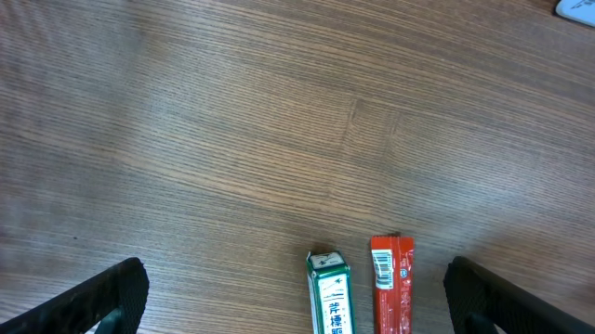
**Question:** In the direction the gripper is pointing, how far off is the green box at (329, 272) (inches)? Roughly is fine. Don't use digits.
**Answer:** four inches

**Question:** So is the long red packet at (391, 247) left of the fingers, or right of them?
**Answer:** right

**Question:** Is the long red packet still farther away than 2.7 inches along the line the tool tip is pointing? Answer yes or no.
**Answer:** yes

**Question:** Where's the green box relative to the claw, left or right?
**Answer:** right

